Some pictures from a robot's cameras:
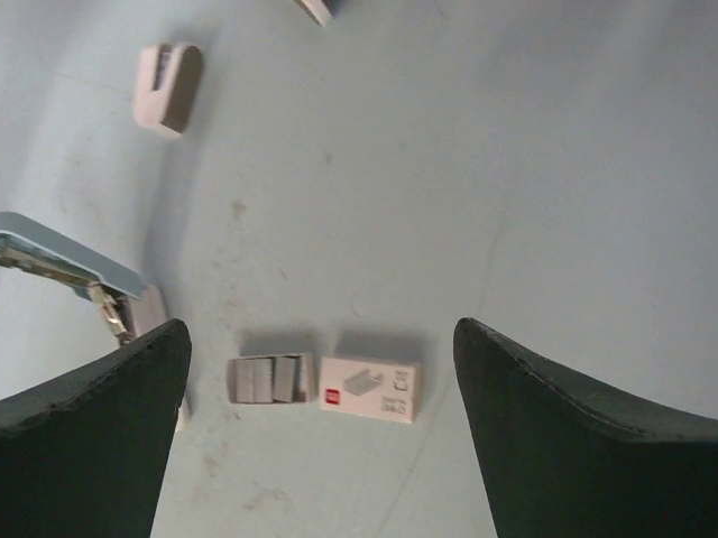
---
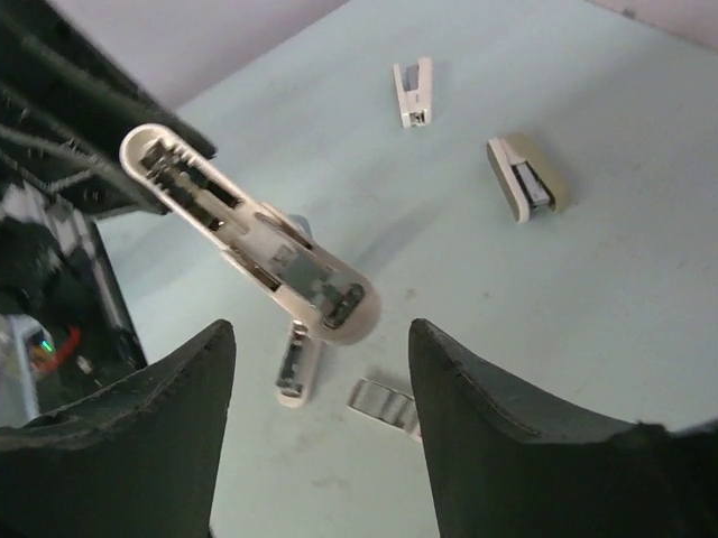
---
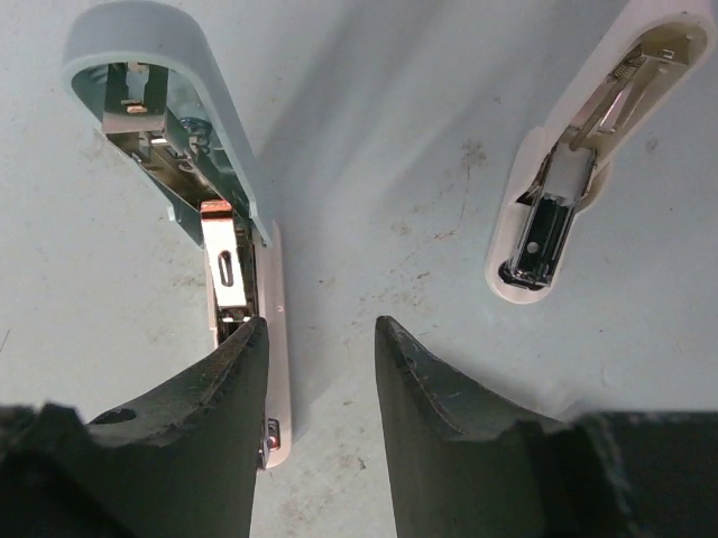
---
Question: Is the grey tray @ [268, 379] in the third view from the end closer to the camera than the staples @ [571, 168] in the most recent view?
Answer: No

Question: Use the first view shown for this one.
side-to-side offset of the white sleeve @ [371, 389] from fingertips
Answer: Right by 0.028 meters

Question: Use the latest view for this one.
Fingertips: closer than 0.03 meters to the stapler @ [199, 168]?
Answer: No

